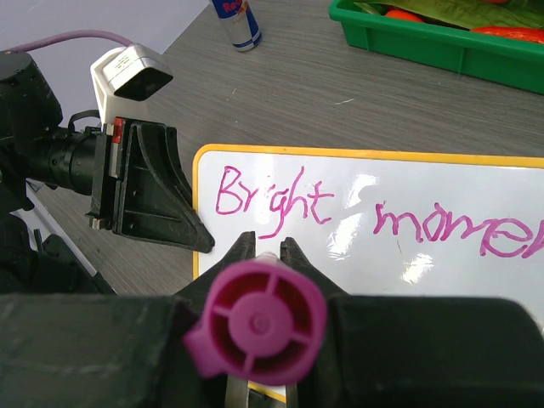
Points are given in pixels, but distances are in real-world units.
the spot at pixel (509, 224) ↔ the spot at pixel (148, 138) distance = 262 millimeters
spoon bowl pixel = no spoon bowl visible
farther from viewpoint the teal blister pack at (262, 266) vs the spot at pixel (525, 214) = not in frame
d(the spot at pixel (248, 325), the spot at pixel (482, 361)) = 29 millimeters
